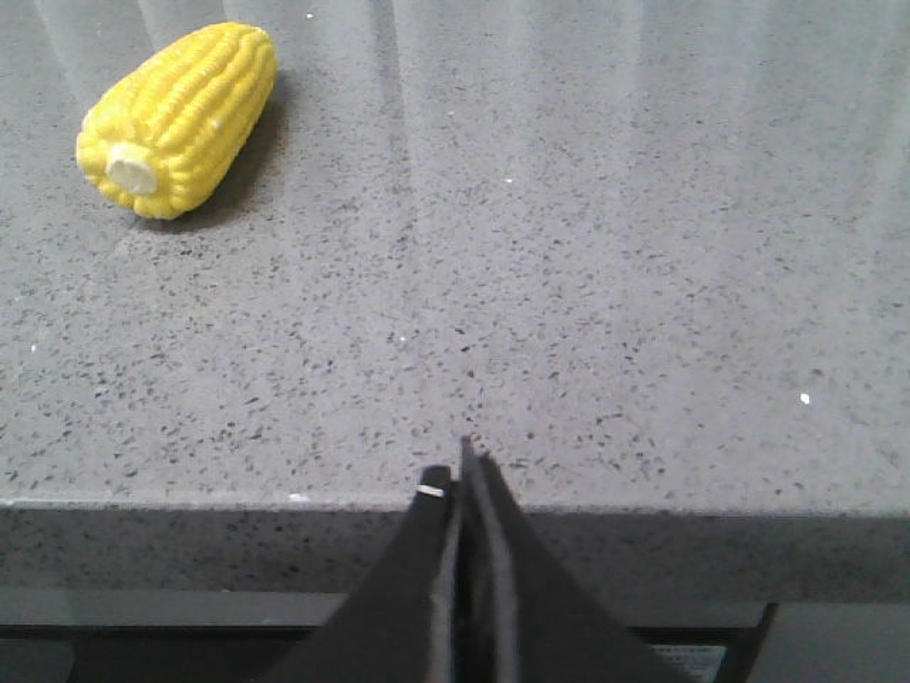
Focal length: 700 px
### Quick one: lateral offset from the jaws to the corn?
A) right by 0.107 m B) left by 0.107 m
B

### Robot, how far forward along the approach axis is the corn from your fingertips?
A) 0.160 m B) 0.104 m C) 0.245 m
A

### how far is the corn off the gripper line vertically in the hand cam
A) up by 0.046 m B) down by 0.046 m
A

